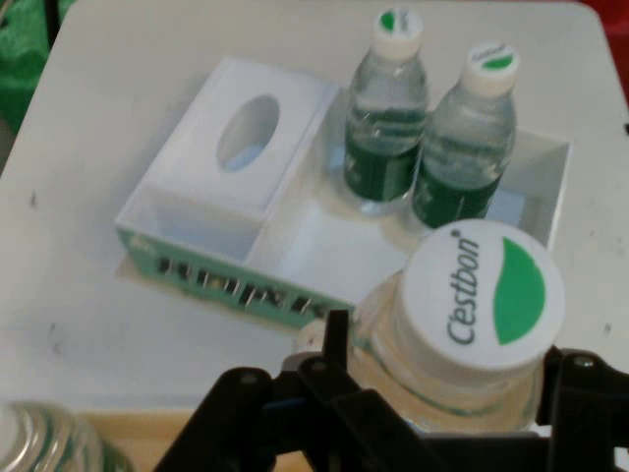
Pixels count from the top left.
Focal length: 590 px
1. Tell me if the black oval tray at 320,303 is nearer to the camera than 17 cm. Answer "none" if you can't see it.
none
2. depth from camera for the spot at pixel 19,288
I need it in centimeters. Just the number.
50
